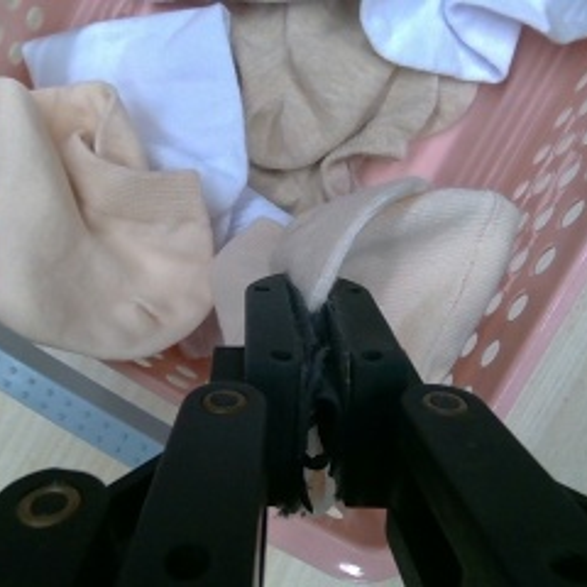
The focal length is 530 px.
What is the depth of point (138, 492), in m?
0.069
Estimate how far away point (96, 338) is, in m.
0.170
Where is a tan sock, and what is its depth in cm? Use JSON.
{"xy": [326, 116], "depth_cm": 19.9}
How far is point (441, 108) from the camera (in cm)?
20.7
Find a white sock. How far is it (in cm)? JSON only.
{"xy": [160, 94], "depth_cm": 20.2}
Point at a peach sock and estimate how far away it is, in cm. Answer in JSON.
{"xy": [86, 245], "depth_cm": 18.1}
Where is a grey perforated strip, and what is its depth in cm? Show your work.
Position in the image: (42, 387)
Edge pixels: (36, 412), (65, 364)
Apparent size = √((65 - 36)² + (412 - 364)²) = 56 px
Real size ≈ 1.5 cm
Depth = focal length · real size / apparent size = 530 · 1.5 / 56 = 14.2 cm
